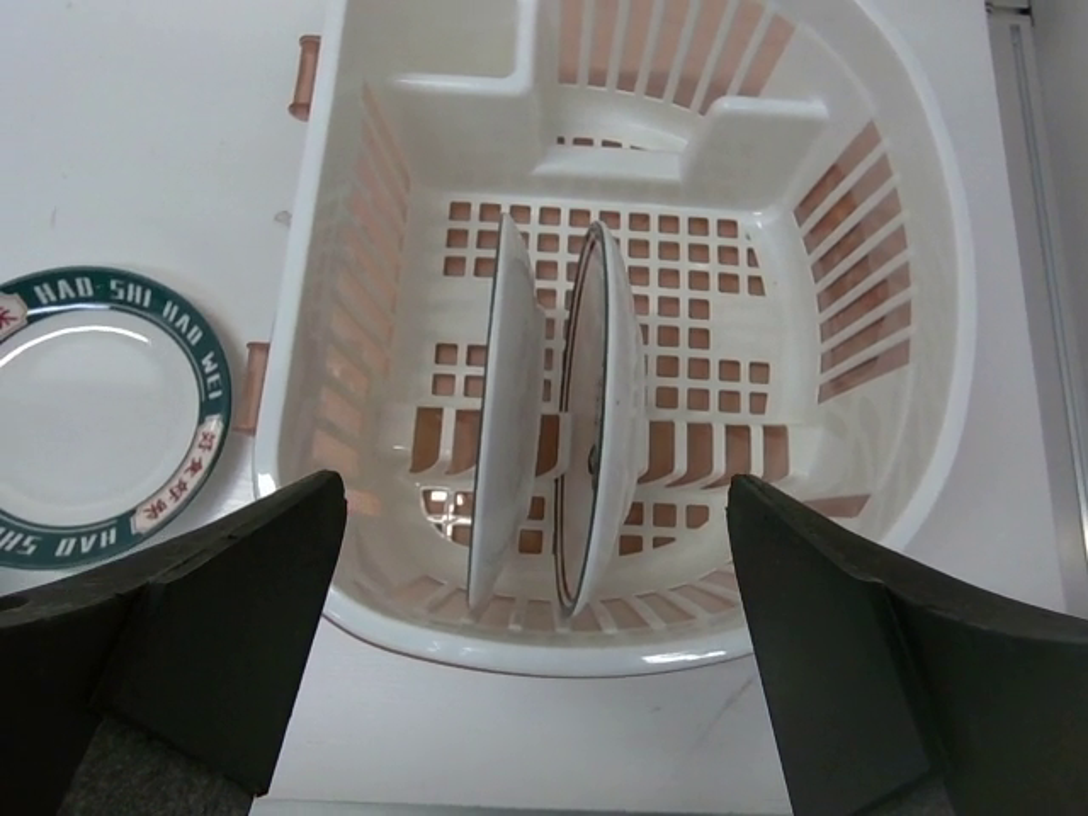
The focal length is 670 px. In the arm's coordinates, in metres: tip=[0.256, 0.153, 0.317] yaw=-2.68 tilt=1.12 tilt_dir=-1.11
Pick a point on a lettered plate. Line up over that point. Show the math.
Lettered plate: pixel (114, 374)
Spot straight below the gripper: (550, 544)
Gap right in the picture ≈ -0.301 m
Gap up in the picture ≈ 0.112 m
Picture right, in the arm's axes = (cos(yaw), sin(yaw)) = (cos(-2.68), sin(-2.68)) = (-0.895, -0.445)
Picture up, in the arm's axes = (-sin(yaw), cos(yaw)) = (0.445, -0.895)
Move = gap right × picture right + gap up × picture up = -0.301 × (-0.895, -0.445) + 0.112 × (0.445, -0.895) = (0.319, 0.034) m
New position = tip + move = (0.256, 0.153) + (0.319, 0.034) = (0.575, 0.187) m
Length of the move = √(0.319² + 0.034²) = 0.321 m
Lined up already (within 0.02 m)? 0.321 ≥ 0.02, so no
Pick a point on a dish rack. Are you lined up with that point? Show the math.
Dish rack: pixel (757, 152)
Spot straight below the gripper: (550, 544)
Gap right in the picture ≈ 0.133 m
Gap up in the picture ≈ 0.248 m
Picture right, in the arm's axes = (cos(yaw), sin(yaw)) = (cos(-2.68), sin(-2.68)) = (-0.895, -0.445)
Picture up, in the arm's axes = (-sin(yaw), cos(yaw)) = (0.445, -0.895)
Move = gap right × picture right + gap up × picture up = 0.133 × (-0.895, -0.445) + 0.248 × (0.445, -0.895) = (-0.009, -0.281) m
New position = tip + move = (0.256, 0.153) + (-0.009, -0.281) = (0.247, -0.128) m
Length of the move = √((-0.009)² + (-0.281)²) = 0.281 m
Lined up (within 0.02 m)? 0.281 ≥ 0.02, so no
